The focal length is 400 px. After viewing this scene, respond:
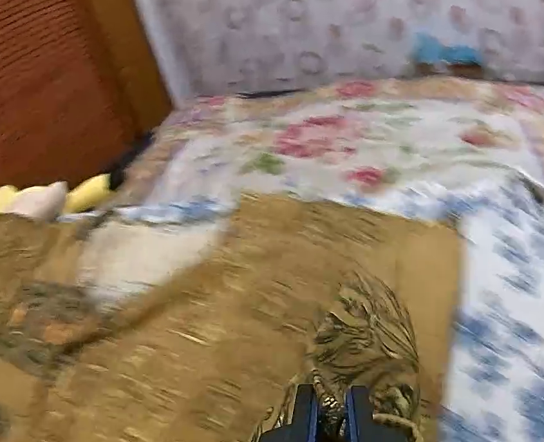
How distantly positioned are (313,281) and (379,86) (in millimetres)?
1164

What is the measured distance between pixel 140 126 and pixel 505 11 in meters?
1.61

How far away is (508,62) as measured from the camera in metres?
1.56

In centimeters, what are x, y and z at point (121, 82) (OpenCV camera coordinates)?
(-54.9, -51.6, 134.8)

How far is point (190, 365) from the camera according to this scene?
209mm

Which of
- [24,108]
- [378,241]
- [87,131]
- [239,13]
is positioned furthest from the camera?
[239,13]

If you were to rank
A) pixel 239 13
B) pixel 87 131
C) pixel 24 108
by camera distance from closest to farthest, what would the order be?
pixel 24 108 < pixel 87 131 < pixel 239 13

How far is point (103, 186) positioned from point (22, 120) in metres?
0.44

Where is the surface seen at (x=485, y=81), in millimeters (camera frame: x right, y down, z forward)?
(650, -480, 1125)

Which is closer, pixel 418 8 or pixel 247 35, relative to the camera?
pixel 418 8

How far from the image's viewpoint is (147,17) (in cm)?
204.9

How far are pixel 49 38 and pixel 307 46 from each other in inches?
49.62

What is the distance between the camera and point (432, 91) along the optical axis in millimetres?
1134

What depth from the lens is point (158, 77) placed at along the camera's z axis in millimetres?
2179

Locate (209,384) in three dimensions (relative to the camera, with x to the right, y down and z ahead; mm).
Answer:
(-34, 83, 198)

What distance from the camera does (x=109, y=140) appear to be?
1.31 metres

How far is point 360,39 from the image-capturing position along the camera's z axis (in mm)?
1811

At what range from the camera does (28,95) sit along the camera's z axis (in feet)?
3.28

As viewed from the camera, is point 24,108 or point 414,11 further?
point 414,11

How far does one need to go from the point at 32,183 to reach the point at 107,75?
1.559ft

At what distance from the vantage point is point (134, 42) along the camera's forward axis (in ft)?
6.39

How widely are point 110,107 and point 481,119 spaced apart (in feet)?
3.81
